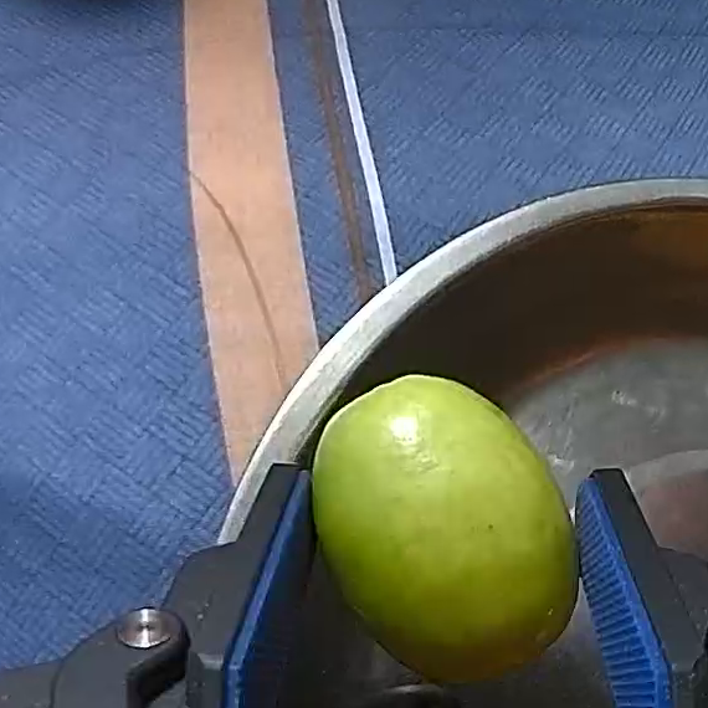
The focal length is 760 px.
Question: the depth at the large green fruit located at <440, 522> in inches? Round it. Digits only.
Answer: 4

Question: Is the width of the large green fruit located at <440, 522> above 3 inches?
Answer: no

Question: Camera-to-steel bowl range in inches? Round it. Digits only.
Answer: 7

